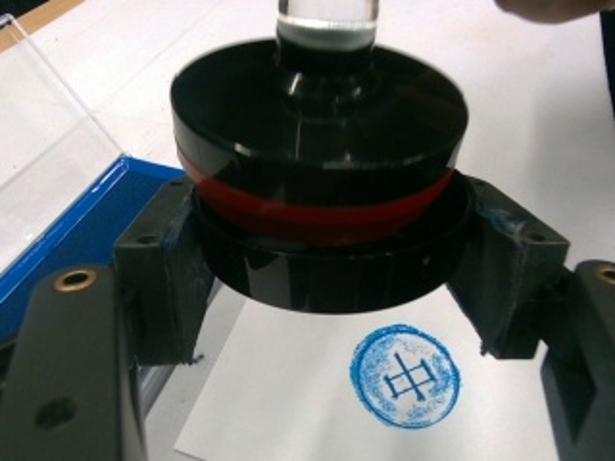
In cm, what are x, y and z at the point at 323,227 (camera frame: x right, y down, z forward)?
(0.3, 0.0, 6.7)

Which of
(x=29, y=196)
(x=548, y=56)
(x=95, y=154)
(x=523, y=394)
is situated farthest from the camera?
(x=548, y=56)

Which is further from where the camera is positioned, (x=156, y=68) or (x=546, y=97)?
(x=156, y=68)

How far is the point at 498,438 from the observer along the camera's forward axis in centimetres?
14.9

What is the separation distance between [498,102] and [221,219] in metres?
0.27

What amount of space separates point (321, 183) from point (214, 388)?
12.9cm

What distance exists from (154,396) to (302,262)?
0.13 metres

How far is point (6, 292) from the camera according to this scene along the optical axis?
18.0cm

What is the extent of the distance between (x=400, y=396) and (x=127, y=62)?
0.34 metres

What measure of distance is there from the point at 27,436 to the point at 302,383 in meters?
0.13

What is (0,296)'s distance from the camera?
179 millimetres

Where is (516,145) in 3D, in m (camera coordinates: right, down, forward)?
(0.128, -0.052, 0.256)

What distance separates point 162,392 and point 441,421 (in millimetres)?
108

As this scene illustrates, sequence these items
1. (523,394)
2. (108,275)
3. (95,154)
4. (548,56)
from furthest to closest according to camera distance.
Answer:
(548,56) > (95,154) > (523,394) > (108,275)

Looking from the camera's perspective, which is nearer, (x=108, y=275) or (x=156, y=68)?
(x=108, y=275)

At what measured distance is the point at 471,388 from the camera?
0.16m

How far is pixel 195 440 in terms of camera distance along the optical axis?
0.499ft

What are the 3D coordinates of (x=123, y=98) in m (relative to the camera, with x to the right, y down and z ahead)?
(-0.139, -0.100, 0.311)

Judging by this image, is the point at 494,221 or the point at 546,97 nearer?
the point at 494,221

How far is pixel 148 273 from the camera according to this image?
71mm

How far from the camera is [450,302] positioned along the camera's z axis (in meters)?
0.19

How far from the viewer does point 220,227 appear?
7.7 centimetres

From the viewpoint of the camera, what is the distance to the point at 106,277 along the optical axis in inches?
2.76
